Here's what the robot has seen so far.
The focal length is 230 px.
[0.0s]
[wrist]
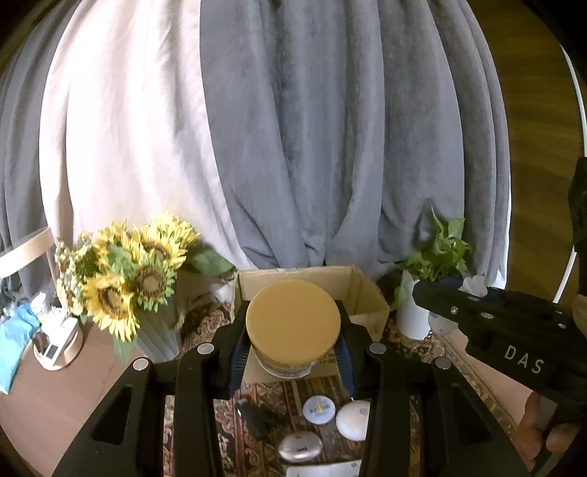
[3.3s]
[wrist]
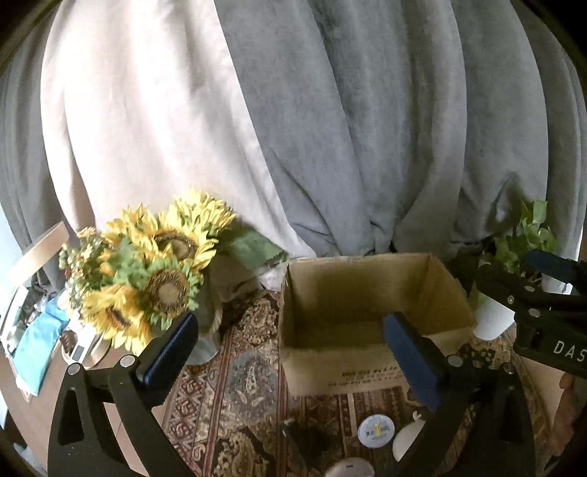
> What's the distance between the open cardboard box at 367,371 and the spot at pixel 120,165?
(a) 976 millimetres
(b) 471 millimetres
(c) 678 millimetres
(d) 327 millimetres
(b) 471 millimetres
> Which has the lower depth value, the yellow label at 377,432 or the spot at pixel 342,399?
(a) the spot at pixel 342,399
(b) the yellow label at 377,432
(b) the yellow label at 377,432
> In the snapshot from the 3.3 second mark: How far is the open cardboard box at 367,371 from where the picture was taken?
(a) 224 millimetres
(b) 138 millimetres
(a) 224 millimetres
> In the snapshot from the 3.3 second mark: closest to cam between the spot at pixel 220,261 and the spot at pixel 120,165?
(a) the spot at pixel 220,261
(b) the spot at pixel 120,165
(b) the spot at pixel 120,165
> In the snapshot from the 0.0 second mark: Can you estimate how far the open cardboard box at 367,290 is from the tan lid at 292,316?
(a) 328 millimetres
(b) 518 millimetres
(a) 328 millimetres
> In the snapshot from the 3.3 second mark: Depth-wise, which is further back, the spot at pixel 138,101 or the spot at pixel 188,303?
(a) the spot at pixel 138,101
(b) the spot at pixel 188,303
(a) the spot at pixel 138,101
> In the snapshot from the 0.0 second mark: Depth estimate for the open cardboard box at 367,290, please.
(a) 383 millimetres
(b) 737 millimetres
(a) 383 millimetres
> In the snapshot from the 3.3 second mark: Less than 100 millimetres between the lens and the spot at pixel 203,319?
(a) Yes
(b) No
(b) No
